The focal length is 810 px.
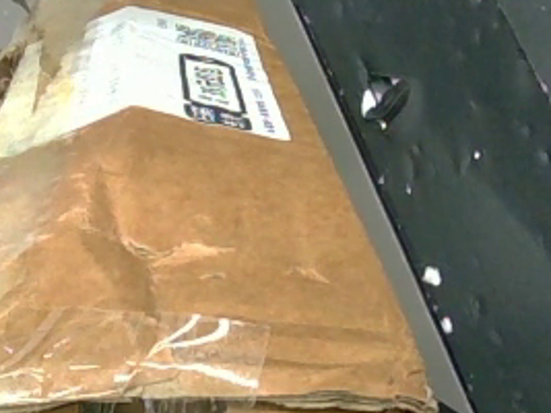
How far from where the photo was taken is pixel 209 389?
0.092m

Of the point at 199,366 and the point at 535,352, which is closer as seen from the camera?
the point at 199,366

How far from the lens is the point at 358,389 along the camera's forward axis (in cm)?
9.7

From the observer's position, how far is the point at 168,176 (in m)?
0.132

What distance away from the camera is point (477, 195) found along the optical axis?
285 mm

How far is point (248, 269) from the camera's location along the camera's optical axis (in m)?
0.113

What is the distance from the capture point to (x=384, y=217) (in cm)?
29.7

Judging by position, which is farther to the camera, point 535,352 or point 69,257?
point 535,352

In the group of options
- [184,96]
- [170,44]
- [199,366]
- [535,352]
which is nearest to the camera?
[199,366]

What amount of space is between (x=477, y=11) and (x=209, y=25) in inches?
4.59

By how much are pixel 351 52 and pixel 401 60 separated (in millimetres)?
19

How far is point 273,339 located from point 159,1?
0.149 metres

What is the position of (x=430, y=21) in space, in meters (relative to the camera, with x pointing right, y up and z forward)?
(0.053, 0.064, 0.300)

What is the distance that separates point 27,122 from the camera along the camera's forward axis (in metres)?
0.154

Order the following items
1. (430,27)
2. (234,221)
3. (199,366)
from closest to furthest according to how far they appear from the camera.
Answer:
(199,366), (234,221), (430,27)

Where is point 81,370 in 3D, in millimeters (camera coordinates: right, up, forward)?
(-23, -19, 91)

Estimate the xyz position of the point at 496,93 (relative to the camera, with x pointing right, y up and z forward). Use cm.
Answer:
(7.2, 3.7, 28.7)

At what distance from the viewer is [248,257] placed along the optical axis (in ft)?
0.380

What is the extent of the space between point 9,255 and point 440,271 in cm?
20.1

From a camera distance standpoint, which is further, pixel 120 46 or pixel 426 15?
pixel 426 15

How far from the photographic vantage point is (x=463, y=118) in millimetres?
290

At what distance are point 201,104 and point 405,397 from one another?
0.270 ft

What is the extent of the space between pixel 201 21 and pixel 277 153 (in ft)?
0.271
